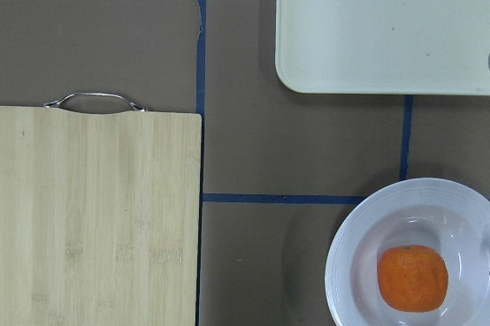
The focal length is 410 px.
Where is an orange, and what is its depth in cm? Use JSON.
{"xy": [412, 271], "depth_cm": 43.4}
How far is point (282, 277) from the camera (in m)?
0.489
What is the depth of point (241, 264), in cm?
48.6
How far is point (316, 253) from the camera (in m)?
0.487
